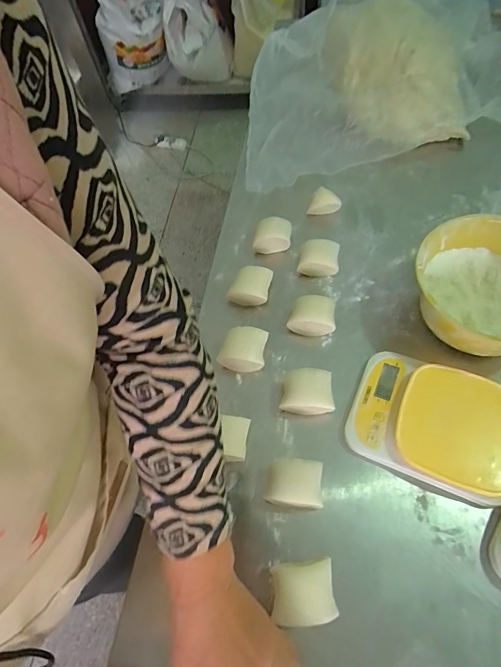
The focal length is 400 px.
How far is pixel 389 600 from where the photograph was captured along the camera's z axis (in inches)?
16.91

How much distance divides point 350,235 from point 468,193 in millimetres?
242

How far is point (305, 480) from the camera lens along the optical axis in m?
0.459

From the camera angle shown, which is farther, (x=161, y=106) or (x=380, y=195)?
(x=161, y=106)

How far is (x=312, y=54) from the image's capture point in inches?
34.84

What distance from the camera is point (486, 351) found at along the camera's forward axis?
528 millimetres

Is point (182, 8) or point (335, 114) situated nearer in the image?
point (335, 114)

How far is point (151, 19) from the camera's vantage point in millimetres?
1760

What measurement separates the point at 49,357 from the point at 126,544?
863mm

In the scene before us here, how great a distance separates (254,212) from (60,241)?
582mm

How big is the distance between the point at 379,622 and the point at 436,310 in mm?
357

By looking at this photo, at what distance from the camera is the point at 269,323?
616mm

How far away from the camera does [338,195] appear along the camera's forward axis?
71.4 cm

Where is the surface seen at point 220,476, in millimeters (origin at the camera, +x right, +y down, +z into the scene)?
(-26, 122, 343)

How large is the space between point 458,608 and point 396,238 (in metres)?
0.508

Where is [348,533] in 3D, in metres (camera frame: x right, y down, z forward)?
(0.112, 0.231, 0.462)

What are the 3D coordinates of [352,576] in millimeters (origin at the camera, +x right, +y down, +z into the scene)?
(112, 267, 441)

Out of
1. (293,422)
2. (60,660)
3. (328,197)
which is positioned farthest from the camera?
(60,660)

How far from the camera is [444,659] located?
40.2 cm

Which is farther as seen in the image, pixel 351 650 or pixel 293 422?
pixel 293 422

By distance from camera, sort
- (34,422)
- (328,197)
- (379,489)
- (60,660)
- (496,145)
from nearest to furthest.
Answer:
(34,422) → (379,489) → (328,197) → (496,145) → (60,660)

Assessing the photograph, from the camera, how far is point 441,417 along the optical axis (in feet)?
1.583

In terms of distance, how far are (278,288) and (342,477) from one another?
303mm
